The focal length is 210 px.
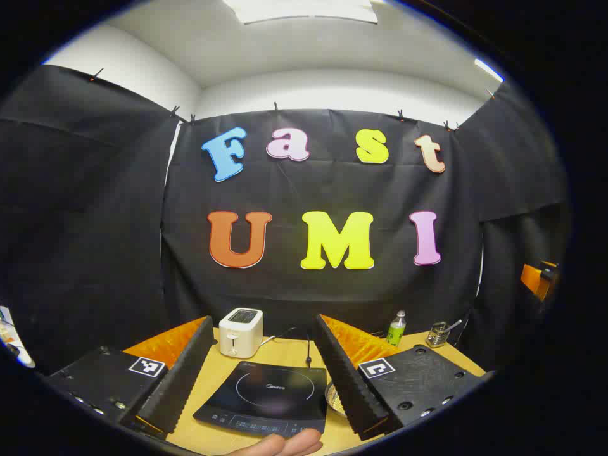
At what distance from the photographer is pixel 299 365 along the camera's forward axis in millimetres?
531

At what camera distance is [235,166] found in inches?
37.25

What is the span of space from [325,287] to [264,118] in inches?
42.58

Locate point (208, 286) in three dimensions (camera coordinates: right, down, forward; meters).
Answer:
(-0.444, 0.319, 0.845)

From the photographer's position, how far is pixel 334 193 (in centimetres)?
97.5

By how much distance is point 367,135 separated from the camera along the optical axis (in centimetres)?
101.8

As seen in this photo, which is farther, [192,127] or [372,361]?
[192,127]

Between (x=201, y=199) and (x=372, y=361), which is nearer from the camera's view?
(x=372, y=361)

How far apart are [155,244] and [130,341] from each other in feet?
1.917

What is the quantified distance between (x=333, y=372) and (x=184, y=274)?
0.972 metres

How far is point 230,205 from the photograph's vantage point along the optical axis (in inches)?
36.15

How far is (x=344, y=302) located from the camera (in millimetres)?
861

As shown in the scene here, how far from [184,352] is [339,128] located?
121.9 cm

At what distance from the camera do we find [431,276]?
878 millimetres

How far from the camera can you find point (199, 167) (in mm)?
929

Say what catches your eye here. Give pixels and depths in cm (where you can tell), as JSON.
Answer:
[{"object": "round metal pot", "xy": [334, 399]}, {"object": "black induction cooktop", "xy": [272, 396]}, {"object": "white toaster", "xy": [240, 332], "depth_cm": 51.7}]

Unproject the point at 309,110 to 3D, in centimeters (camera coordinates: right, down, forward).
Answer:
(6.5, -79.7, 103.0)

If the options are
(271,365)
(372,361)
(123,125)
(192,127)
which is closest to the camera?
(372,361)
